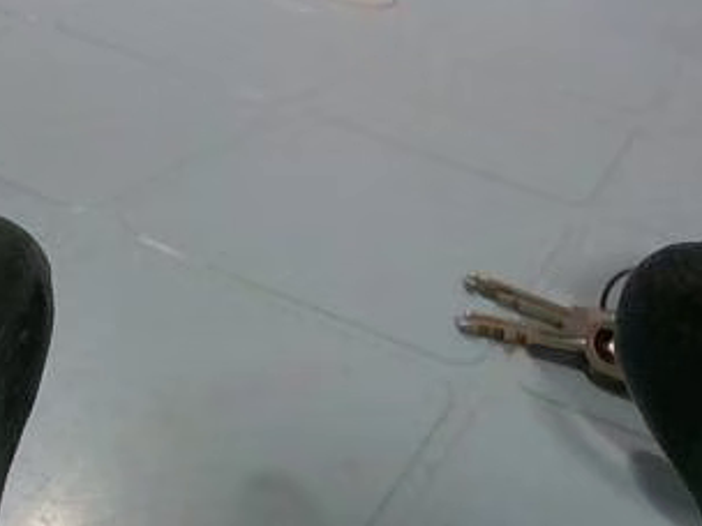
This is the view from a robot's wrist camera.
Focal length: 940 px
Operator: Next, the distance between point (543, 381) and point (165, 54). (in centimetres) No need to be exact.
Robot: 21 centimeters
Operator: Next, the distance between point (670, 141) and point (349, 457). (in centimetres) No need to be exact.
Robot: 26 centimeters
Operator: Next, the distance between point (442, 367) and point (356, 446). (in centimetres) No need to be exact.
Robot: 4 centimeters
Operator: Compute the depth of point (349, 457) in camera coordinates. (in centimetres) No need to be exact.
Robot: 20 centimeters
